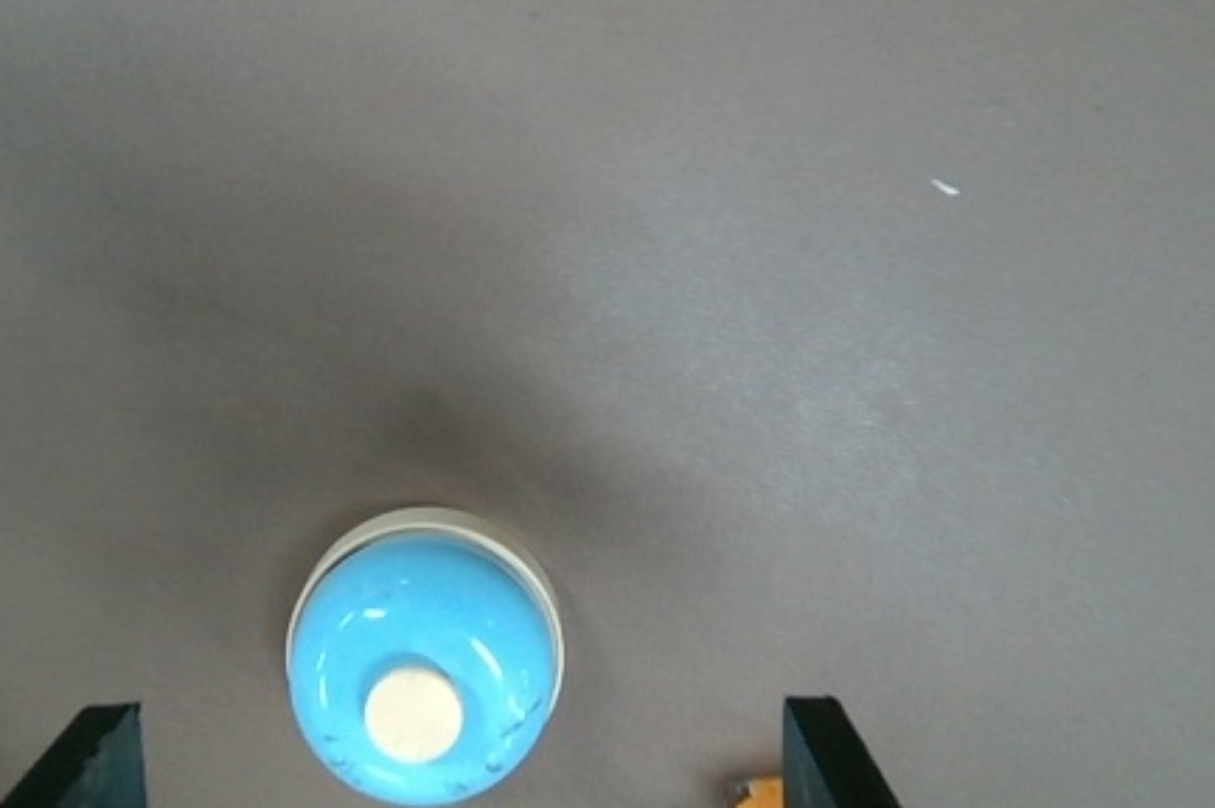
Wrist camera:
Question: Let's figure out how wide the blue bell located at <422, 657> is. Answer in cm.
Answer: Roughly 6.1 cm.

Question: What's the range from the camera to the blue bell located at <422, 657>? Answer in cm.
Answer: 22.4 cm, roughly.

